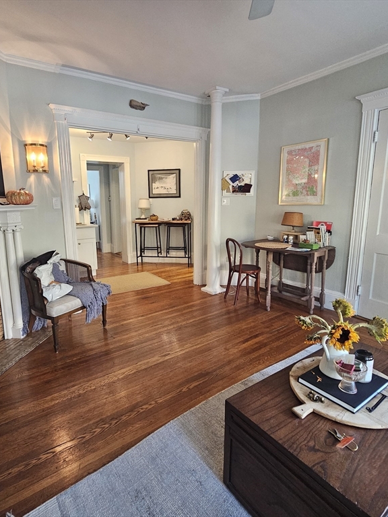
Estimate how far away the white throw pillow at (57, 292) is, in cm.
261.5
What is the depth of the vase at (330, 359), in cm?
134.6
